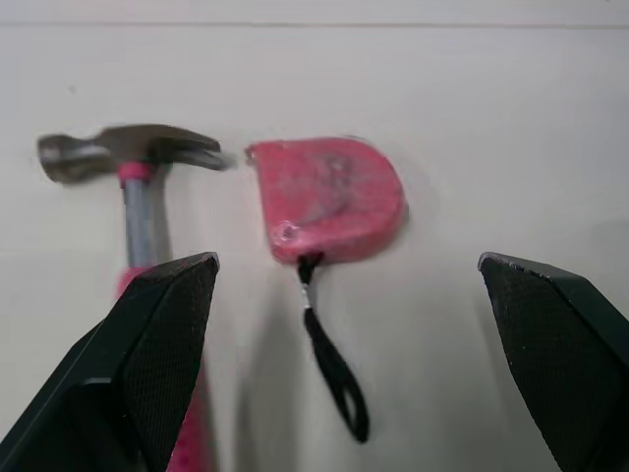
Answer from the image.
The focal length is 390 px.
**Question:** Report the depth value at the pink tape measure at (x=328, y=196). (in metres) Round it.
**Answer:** I'd estimate 0.15 metres.

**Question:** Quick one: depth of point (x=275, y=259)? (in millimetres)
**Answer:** I'd say 144 millimetres.

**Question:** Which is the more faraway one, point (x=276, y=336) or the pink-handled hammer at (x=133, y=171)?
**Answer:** The pink-handled hammer at (x=133, y=171) is deeper.

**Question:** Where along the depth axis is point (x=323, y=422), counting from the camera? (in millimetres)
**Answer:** Approximately 114 millimetres.

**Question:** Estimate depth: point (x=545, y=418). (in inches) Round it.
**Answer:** 3 inches or so.

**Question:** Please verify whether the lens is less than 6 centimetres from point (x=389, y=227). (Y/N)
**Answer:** N

